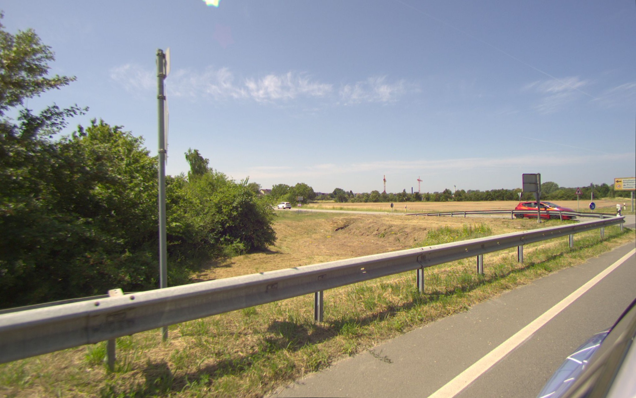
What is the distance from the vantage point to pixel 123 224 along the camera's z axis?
9106mm

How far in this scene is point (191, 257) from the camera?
12.8m

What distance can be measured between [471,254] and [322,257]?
10803mm

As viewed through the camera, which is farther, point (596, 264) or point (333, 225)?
point (333, 225)

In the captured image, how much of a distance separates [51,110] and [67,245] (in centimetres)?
302

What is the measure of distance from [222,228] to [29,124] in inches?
333

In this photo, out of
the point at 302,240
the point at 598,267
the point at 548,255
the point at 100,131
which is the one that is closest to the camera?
the point at 598,267

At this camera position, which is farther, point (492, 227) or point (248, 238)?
point (492, 227)

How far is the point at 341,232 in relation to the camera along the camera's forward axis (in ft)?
108

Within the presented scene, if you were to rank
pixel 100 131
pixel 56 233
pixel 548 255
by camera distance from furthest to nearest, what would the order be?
1. pixel 100 131
2. pixel 548 255
3. pixel 56 233

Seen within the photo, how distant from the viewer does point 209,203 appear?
1510 centimetres

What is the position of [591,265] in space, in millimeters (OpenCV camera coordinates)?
(6206, 1515, 7351)

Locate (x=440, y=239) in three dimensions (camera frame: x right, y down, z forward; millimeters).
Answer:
(8237, 2801, 21410)

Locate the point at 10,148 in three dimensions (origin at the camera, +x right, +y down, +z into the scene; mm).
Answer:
(-5600, -825, 6062)

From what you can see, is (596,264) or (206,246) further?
(206,246)

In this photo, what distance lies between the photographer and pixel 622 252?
9.29 meters

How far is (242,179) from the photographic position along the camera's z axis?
50.2 feet

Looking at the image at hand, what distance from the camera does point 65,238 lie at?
629 centimetres

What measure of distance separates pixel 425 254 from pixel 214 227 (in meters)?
9.48

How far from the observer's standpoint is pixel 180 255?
443 inches

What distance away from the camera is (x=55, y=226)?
19.2 ft

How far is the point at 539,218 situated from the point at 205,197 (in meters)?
23.8

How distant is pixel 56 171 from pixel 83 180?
58cm
